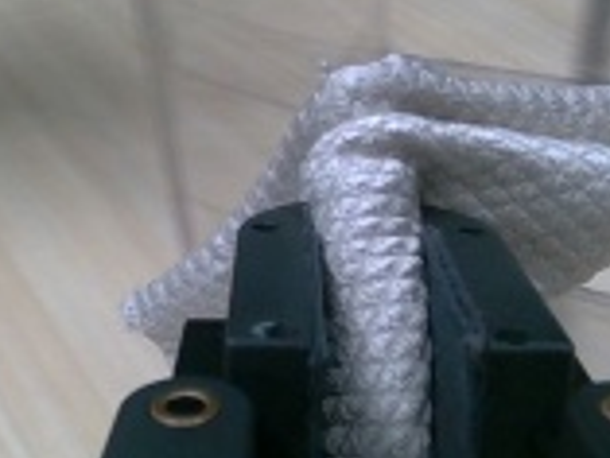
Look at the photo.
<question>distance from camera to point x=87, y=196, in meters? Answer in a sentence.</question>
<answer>In this image, the depth of point x=87, y=196 is roughly 0.266 m.</answer>
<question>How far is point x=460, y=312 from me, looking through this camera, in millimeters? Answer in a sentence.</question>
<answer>Point x=460, y=312 is at a depth of 78 mm.</answer>
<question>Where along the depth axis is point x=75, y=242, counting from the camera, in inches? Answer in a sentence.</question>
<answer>The estimated depth of point x=75, y=242 from the camera is 9.9 in.</answer>
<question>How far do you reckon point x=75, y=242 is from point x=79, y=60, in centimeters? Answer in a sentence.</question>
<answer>The real-world distance between point x=75, y=242 and point x=79, y=60 is approximately 10.3 cm.</answer>
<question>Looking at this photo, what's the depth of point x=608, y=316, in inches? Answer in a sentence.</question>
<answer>Point x=608, y=316 lies at roughly 8.6 in from the camera.</answer>
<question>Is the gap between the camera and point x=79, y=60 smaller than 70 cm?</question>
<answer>Yes.</answer>
